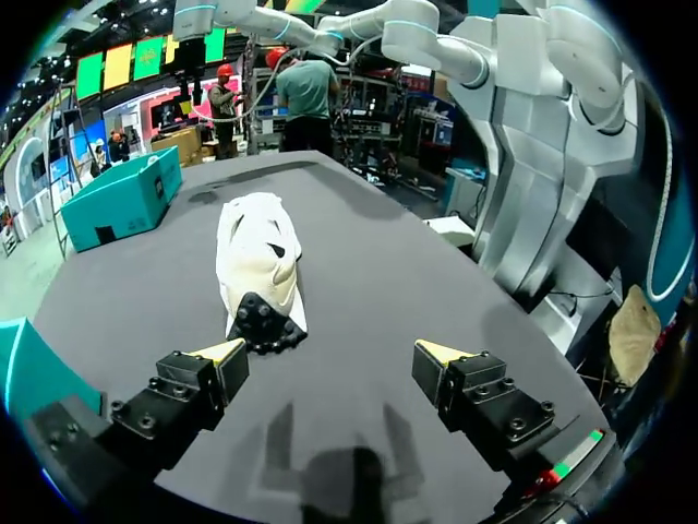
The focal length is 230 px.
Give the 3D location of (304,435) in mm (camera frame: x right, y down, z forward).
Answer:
(-32, 154, 160)

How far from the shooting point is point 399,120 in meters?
2.484

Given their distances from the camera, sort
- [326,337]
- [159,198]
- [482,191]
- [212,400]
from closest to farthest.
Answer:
[212,400], [326,337], [159,198], [482,191]

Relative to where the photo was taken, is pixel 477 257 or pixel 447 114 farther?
pixel 447 114

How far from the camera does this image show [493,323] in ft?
0.890

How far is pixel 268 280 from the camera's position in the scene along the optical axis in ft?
0.614

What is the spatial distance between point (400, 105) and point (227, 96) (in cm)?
218.8

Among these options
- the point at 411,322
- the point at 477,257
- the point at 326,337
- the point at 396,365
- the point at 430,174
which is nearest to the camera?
the point at 396,365

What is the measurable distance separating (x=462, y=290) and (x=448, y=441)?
0.230 m

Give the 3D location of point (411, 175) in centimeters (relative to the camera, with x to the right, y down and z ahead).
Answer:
(112.1, -137.4, 339.1)

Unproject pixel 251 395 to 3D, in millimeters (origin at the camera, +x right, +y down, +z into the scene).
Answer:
(-87, 130, 185)

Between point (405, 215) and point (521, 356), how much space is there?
1.272 feet

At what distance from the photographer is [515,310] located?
11.43 inches

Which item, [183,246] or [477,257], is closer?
[183,246]

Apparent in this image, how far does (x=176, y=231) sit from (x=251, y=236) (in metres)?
0.343

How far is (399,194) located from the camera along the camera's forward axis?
2708mm

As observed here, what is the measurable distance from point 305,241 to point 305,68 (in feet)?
5.575

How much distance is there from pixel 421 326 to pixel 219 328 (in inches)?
9.76

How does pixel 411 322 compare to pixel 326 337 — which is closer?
pixel 326 337

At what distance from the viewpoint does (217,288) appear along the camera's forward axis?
0.293 metres

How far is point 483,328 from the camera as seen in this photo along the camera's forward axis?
266 mm

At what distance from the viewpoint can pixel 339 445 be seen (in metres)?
0.154

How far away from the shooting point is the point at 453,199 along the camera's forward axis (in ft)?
3.861
